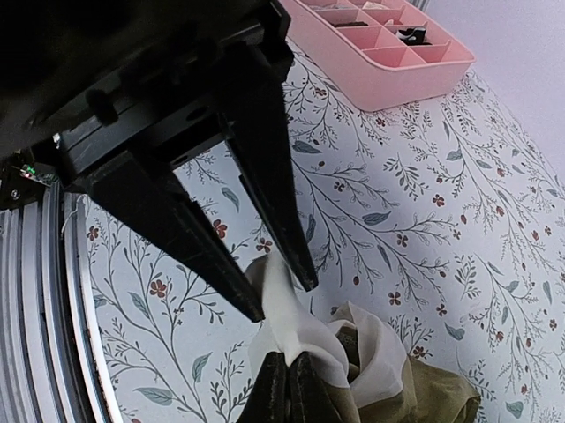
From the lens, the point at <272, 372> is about 7.7 cm away.
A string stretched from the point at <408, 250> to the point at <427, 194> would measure 8.1 cm.
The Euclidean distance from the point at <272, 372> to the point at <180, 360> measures 17.8 cm.
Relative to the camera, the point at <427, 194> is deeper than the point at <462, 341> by 7.9 cm.
